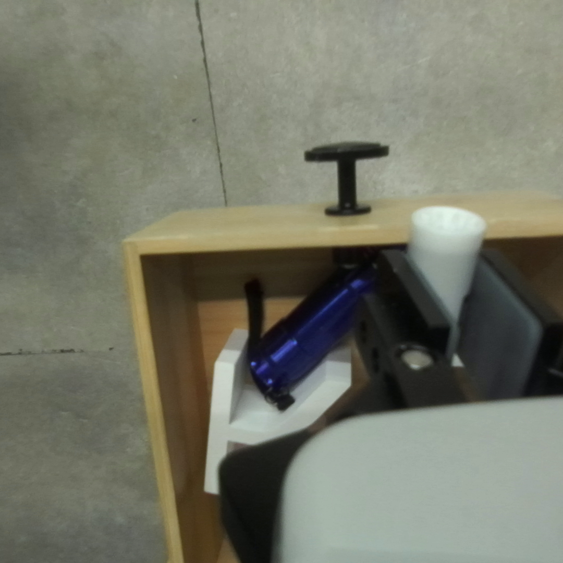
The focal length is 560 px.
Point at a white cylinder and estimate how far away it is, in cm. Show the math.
Location: (448, 251)
Opposite edges: (407, 246), (473, 267)
Apparent size = √((473 - 407)² + (267 - 246)²) = 69 px
Physical size ≈ 1.8 cm
Depth = focal length · physical size / apparent size = 560 · 1.8 / 69 = 14.6 cm
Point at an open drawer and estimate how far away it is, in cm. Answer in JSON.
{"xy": [135, 313], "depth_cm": 21.2}
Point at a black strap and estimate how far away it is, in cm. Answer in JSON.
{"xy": [253, 311], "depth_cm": 26.1}
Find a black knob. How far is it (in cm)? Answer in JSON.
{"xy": [347, 178], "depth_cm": 20.7}
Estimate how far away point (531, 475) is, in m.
0.07
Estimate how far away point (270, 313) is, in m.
0.26
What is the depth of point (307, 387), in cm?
24.0
